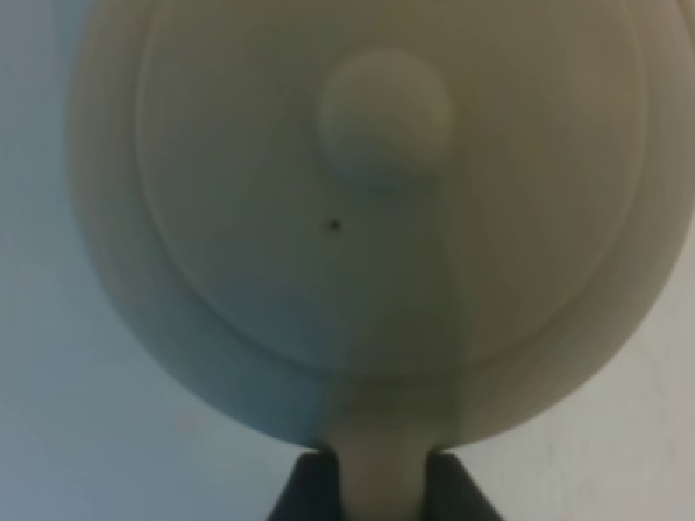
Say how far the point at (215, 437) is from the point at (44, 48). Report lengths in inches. Roughly 3.7 in.
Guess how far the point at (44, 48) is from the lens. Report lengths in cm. The depth is 17.4 cm.
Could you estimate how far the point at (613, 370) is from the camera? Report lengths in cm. 18.7 cm from the camera.
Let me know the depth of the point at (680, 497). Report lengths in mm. Roughly 194 mm from the viewpoint.
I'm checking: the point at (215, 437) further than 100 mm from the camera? yes
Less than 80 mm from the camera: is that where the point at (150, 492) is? no
